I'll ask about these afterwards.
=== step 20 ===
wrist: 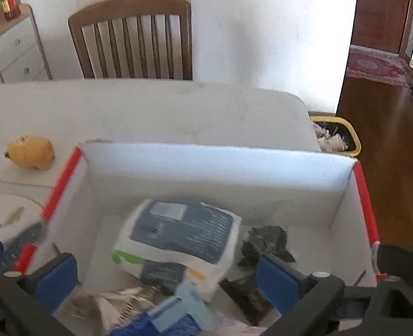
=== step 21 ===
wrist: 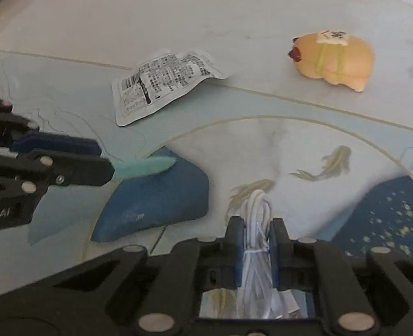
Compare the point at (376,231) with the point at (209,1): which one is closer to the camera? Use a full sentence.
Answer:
Checking the point at (376,231) against the point at (209,1), the one with less depth is the point at (376,231).
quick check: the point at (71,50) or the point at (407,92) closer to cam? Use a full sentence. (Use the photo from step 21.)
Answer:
The nearer to the camera, of the point at (71,50) and the point at (407,92), is the point at (407,92).
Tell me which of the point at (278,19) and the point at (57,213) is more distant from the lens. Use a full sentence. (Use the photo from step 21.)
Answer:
Between the point at (278,19) and the point at (57,213), the greater distance from the camera belongs to the point at (278,19).
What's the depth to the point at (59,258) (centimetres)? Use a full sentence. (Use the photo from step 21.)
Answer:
The camera sees the point at (59,258) at a depth of 21.1 cm.
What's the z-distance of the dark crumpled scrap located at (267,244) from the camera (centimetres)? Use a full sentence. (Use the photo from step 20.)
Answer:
The dark crumpled scrap located at (267,244) sits 30.9 cm from the camera.
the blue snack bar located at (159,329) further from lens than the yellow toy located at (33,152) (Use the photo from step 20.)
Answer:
No.
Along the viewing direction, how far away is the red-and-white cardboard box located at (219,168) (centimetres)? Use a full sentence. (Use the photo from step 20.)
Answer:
In camera coordinates, the red-and-white cardboard box located at (219,168) has a depth of 30.9 cm.
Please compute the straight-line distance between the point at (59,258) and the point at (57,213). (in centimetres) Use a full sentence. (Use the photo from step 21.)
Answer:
As the crow flies, the point at (59,258) to the point at (57,213) is 3.7 cm.
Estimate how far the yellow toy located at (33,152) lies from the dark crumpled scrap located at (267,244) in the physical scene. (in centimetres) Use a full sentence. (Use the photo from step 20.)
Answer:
The dark crumpled scrap located at (267,244) and the yellow toy located at (33,152) are 33.4 cm apart.
